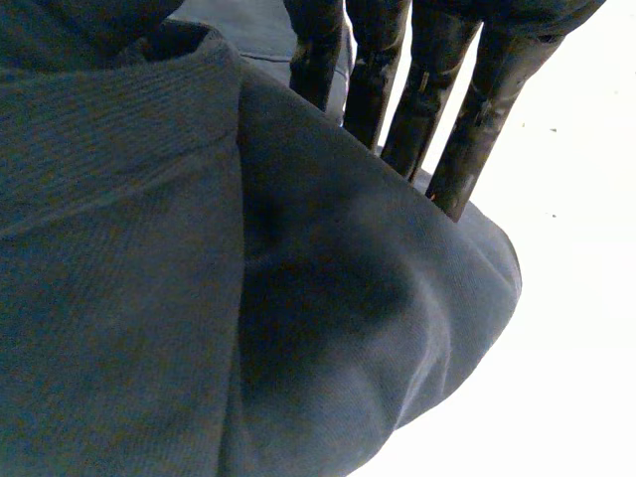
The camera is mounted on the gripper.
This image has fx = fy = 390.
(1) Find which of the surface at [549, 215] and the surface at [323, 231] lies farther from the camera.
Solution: the surface at [549, 215]
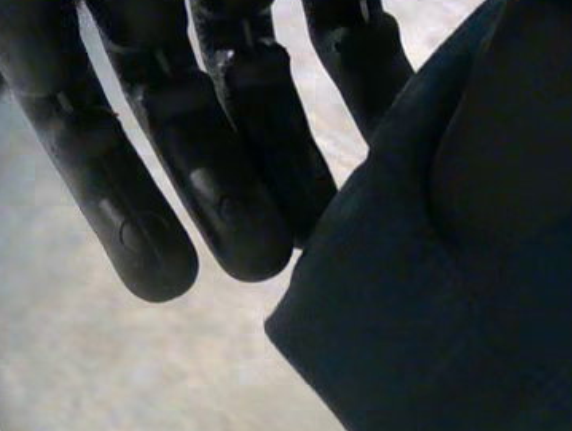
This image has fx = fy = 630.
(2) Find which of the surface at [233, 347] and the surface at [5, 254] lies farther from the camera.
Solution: the surface at [5, 254]
